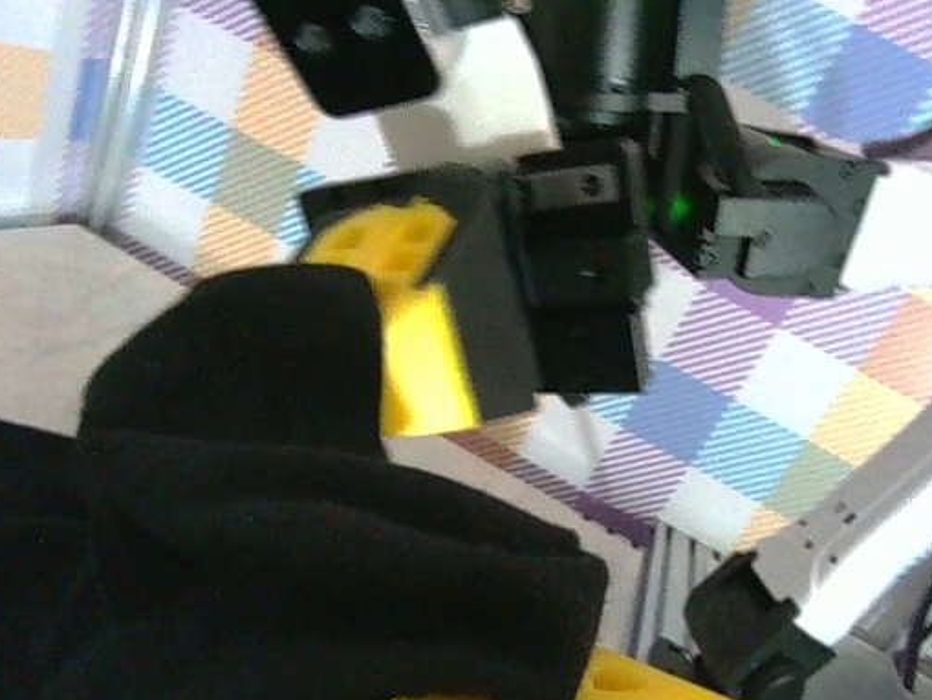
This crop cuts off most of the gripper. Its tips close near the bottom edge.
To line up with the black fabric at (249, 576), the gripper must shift left.
